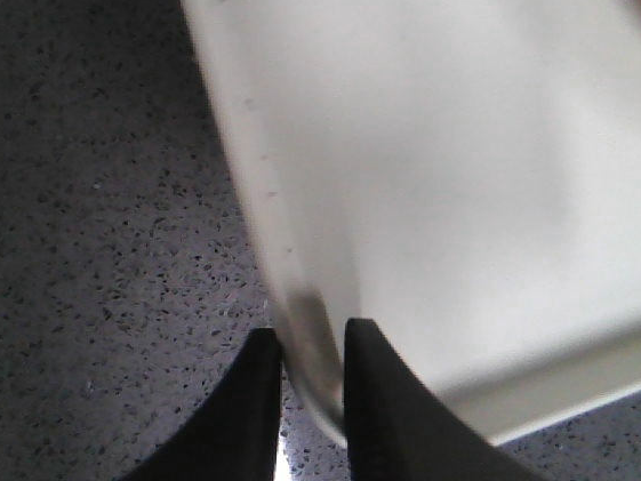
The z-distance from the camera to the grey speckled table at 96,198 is 8 in.
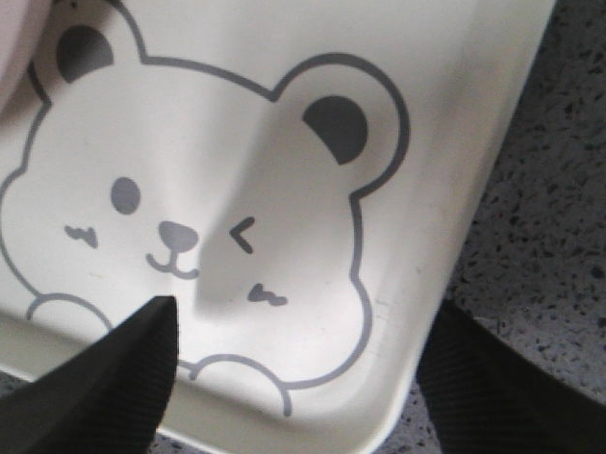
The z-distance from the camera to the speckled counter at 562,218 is 5 in.
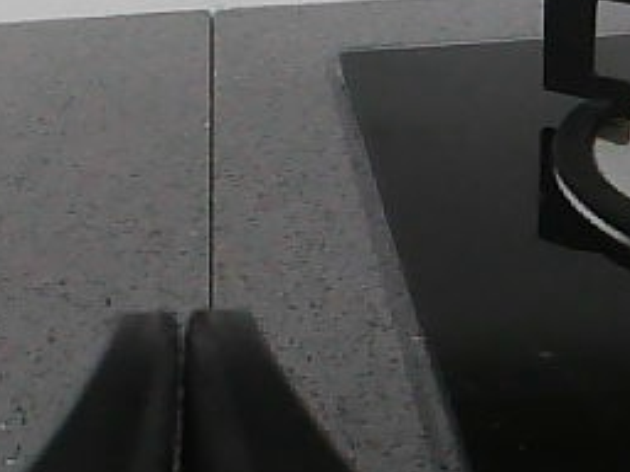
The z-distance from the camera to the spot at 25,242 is 17 in.
